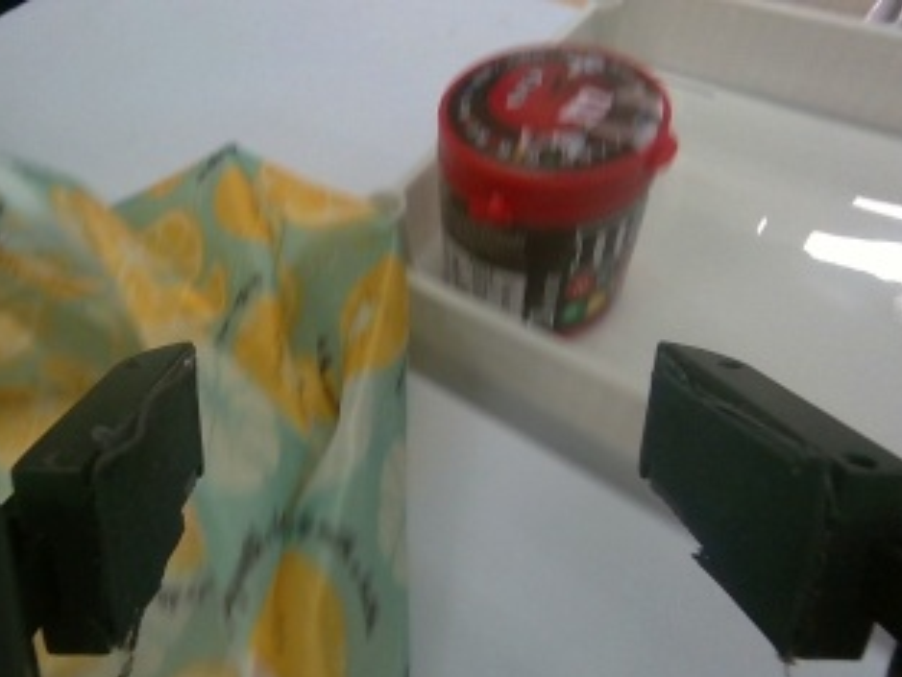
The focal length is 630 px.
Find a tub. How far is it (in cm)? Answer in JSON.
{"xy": [551, 185], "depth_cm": 16.8}
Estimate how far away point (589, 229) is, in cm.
17.9
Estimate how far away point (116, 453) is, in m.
0.068
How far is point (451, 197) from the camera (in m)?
0.189
